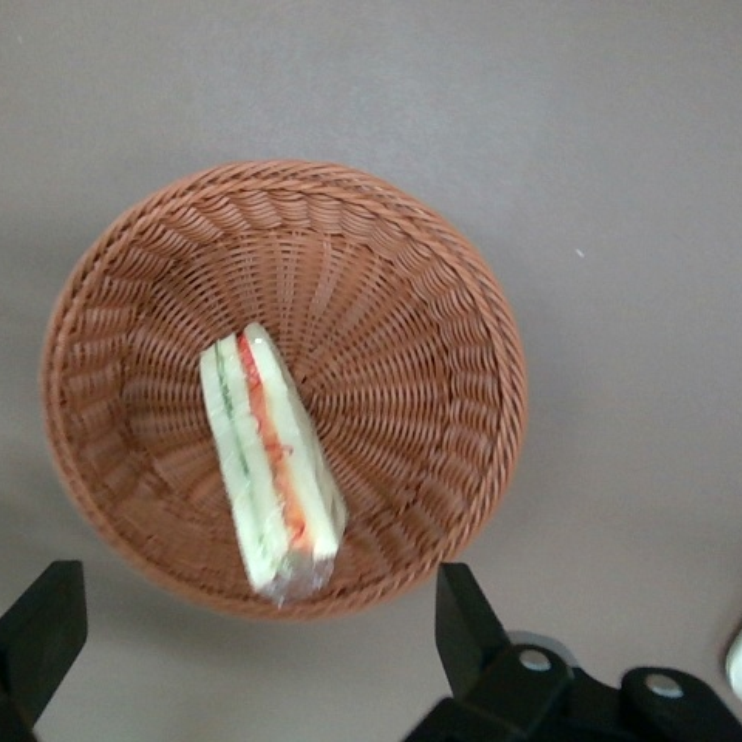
the basket at pixel (461, 325) width, estimated:
28.9cm
the sandwich at pixel (269, 464) z-depth:
33.0cm
distance the basket at pixel (461, 325) to the sandwich at pixel (269, 464):
14.6cm
